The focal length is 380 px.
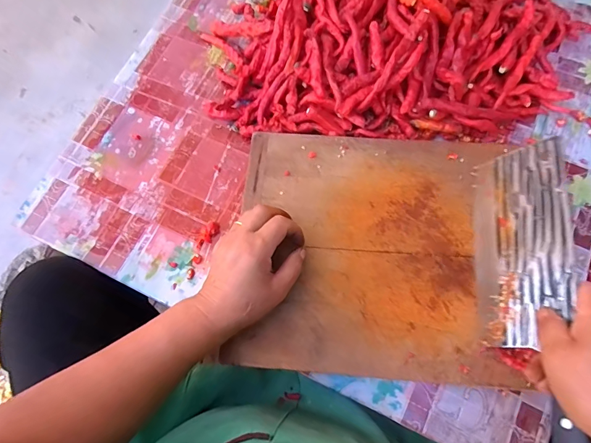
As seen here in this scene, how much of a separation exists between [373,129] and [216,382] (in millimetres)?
348

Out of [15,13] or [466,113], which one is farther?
[15,13]

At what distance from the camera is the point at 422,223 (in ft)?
1.34

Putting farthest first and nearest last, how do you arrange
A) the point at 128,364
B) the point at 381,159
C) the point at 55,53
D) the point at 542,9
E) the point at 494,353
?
the point at 55,53
the point at 542,9
the point at 381,159
the point at 494,353
the point at 128,364

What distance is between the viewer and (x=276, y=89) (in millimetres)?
469

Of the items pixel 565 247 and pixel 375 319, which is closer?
pixel 565 247

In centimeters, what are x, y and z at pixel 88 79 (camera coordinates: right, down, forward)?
(-35.9, -24.8, 66.9)

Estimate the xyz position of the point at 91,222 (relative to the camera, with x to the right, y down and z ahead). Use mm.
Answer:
(-247, 1, 467)

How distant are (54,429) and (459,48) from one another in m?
0.53

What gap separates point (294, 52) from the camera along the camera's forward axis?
1.537ft

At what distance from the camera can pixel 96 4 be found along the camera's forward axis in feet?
2.31

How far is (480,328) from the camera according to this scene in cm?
36.7

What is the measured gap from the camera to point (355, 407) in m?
0.46

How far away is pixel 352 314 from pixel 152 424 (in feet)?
0.76

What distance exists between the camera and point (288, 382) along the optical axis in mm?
478

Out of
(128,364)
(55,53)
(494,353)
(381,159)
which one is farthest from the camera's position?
(55,53)

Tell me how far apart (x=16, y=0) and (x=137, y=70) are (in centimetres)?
37.8

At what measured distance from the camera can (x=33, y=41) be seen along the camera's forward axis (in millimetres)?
681

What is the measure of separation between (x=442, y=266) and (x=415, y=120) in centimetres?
17.9

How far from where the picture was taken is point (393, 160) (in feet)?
1.43

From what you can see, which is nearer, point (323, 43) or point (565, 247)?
point (565, 247)

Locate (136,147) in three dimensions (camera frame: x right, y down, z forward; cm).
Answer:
(-20.5, -9.6, 49.4)

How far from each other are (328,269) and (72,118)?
0.50 metres
